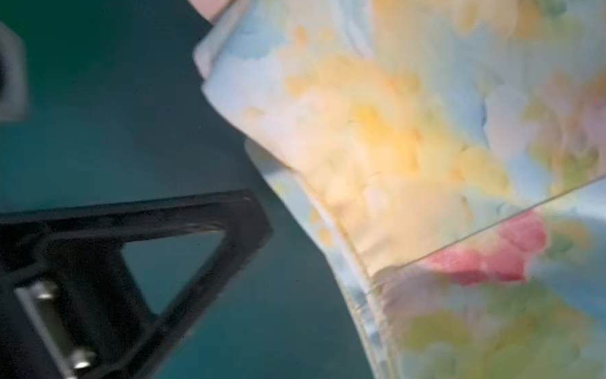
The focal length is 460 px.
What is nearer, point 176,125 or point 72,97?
point 176,125

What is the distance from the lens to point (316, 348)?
232mm

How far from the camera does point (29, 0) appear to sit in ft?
0.914

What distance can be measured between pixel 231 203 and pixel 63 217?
0.155 feet

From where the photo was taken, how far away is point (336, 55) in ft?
0.466

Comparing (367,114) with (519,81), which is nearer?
(519,81)

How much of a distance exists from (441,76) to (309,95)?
4.2 cm

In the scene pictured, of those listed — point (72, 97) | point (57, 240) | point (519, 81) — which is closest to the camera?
point (519, 81)

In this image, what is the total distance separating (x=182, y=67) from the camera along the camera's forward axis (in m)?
0.220

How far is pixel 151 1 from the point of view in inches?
8.59

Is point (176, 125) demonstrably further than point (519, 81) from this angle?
Yes

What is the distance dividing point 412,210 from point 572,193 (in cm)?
4.7

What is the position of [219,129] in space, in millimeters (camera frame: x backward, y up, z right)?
(-219, 24, -36)

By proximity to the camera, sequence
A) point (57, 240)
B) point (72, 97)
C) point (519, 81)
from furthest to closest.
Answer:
1. point (72, 97)
2. point (57, 240)
3. point (519, 81)

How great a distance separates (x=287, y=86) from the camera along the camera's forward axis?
15.2 cm

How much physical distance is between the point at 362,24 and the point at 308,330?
0.146 m

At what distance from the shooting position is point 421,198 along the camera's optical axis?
14.3cm

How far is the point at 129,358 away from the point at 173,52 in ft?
0.436

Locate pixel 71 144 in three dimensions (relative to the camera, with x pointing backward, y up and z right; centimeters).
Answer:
(-30.8, 2.4, -14.2)

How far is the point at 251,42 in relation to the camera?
0.155 m

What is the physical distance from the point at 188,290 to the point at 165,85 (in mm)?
114

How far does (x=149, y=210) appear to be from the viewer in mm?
155

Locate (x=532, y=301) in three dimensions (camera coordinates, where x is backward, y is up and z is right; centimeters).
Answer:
(-12.7, -3.1, 6.9)
